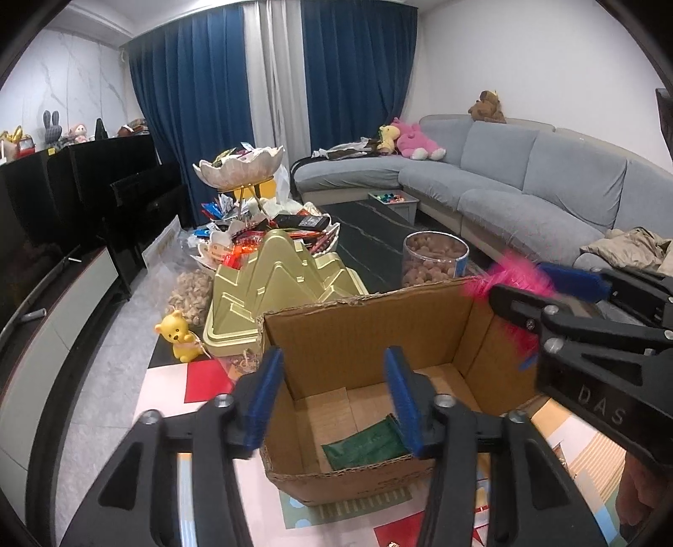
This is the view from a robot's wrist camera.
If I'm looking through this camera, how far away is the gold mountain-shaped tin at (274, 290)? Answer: About 270 millimetres
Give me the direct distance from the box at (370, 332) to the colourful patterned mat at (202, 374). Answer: About 274 millimetres
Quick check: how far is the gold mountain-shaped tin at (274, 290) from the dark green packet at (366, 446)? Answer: About 194 millimetres
